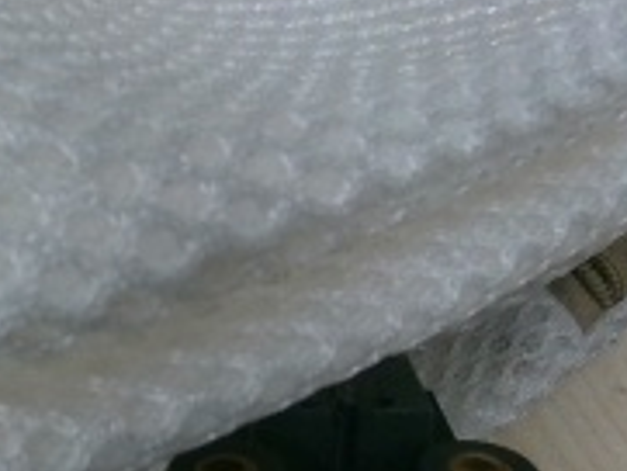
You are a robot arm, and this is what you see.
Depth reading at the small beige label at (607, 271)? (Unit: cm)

9.6

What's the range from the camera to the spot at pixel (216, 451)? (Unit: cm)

6.4

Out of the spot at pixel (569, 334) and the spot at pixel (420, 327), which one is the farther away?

spot at pixel (569, 334)

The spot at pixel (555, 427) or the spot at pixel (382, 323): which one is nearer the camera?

spot at pixel (382, 323)

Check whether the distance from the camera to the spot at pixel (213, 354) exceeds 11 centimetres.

no

